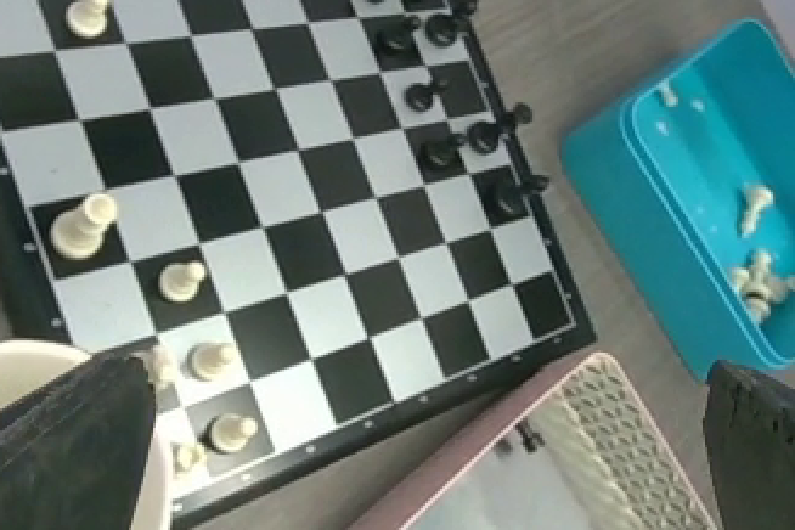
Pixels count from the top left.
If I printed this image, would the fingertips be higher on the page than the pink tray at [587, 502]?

Yep

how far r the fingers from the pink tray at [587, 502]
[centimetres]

39 centimetres

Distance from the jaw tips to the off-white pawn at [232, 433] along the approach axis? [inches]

4 inches

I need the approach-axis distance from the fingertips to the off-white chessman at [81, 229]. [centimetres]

16 centimetres

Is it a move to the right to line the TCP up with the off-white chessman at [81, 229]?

Nope

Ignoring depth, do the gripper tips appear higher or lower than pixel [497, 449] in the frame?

Higher

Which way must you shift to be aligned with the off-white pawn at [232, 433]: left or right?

Left

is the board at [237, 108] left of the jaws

Yep

